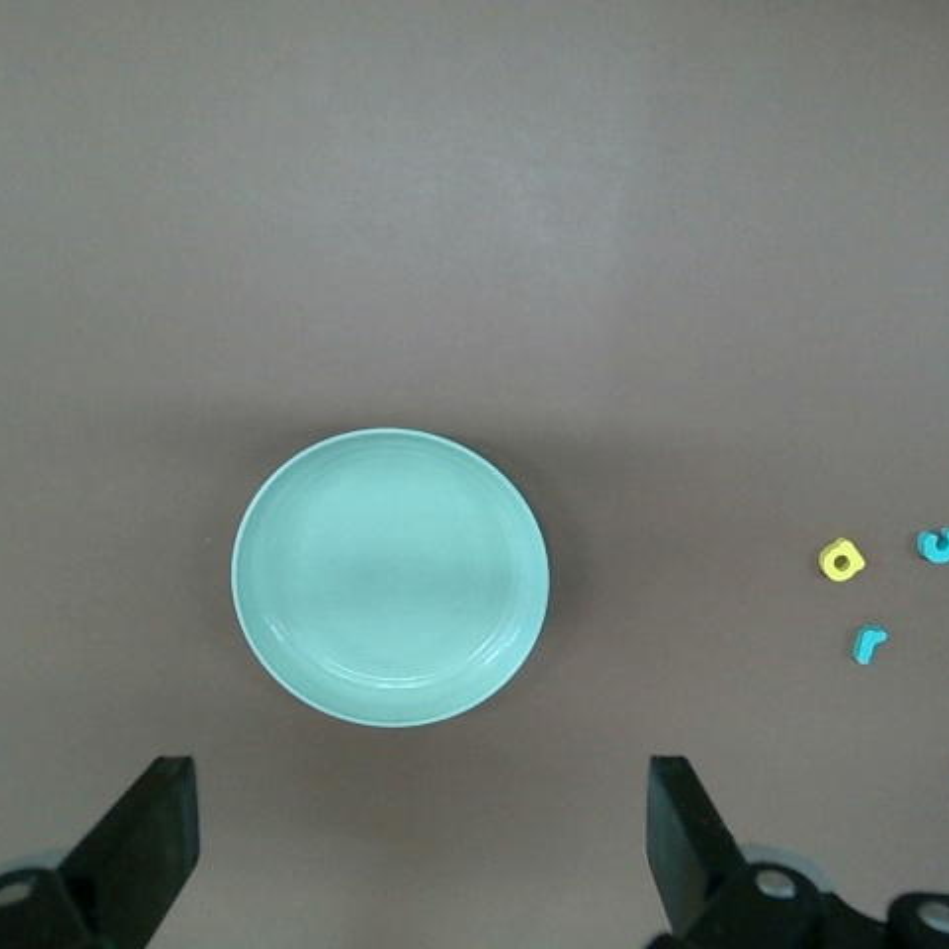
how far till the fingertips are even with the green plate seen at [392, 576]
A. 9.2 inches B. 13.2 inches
B. 13.2 inches
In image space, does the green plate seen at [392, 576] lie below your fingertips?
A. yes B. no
B. no
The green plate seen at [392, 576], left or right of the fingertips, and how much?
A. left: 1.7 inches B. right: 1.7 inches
A. left: 1.7 inches
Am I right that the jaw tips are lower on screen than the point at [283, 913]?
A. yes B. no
B. no
